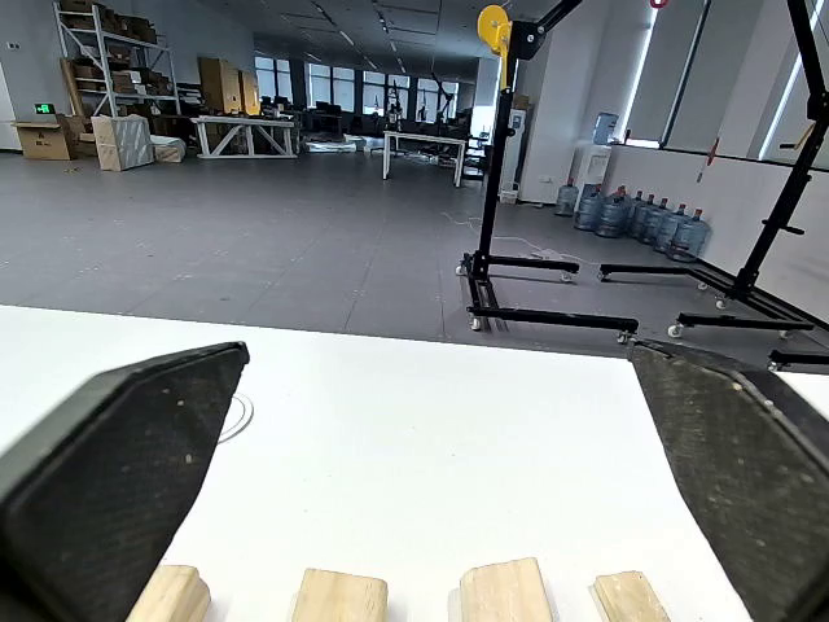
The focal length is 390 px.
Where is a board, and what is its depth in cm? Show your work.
Pixel: (499, 592)
Edges: (460, 590), (544, 590)
Size in the image = 544 − 460 = 84 px
True size ≈ 3.7 cm
Depth = focal length × true size / size in the image = 390 × 3.7 / 84 = 17.2 cm
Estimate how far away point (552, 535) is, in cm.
22.2
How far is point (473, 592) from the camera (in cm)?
17.2
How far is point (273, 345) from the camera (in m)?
0.361
